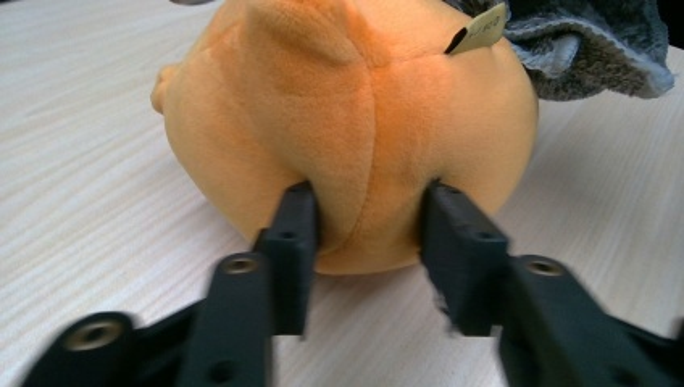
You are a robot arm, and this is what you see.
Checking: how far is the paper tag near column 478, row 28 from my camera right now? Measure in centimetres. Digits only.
9
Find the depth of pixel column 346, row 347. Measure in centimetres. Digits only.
14
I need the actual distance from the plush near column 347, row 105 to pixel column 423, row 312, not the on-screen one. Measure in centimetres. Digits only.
10
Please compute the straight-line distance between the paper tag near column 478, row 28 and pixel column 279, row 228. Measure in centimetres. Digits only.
7
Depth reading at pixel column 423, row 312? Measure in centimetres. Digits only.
15
